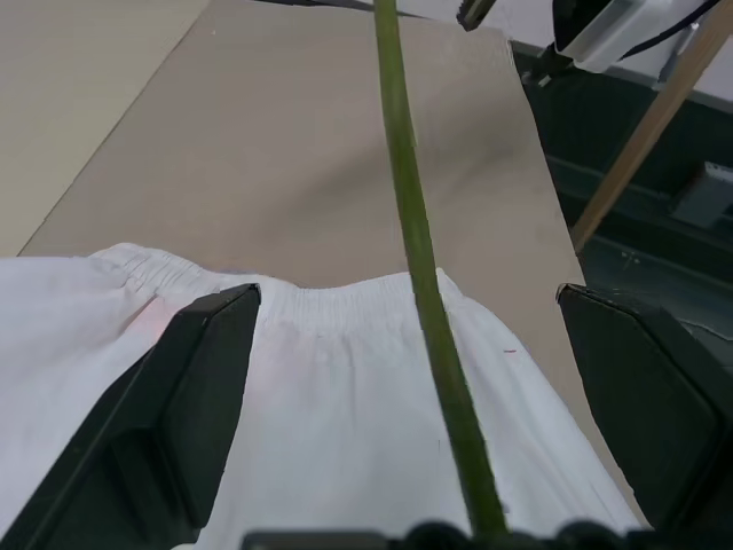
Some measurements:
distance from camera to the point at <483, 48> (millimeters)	565
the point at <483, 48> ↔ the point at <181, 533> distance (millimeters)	617
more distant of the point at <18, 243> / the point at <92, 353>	point at <18, 243>
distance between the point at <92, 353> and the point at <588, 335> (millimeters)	252
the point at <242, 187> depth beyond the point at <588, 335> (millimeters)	273
